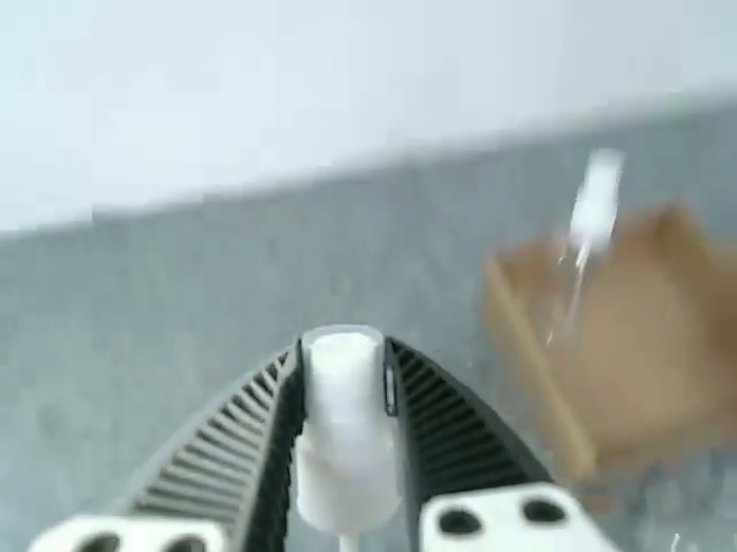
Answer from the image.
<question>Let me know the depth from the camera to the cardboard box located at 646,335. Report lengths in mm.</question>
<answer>About 385 millimeters from the camera.</answer>
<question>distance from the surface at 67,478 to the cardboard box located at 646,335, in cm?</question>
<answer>42.3 centimeters or so.</answer>
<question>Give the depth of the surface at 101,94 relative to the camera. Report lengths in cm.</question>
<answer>It's about 42.9 centimeters away.</answer>
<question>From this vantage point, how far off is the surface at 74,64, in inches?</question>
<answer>It's about 16.0 inches away.</answer>
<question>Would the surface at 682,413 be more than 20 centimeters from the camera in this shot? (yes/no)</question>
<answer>yes</answer>
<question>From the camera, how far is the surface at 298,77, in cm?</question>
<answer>44.1 centimeters.</answer>
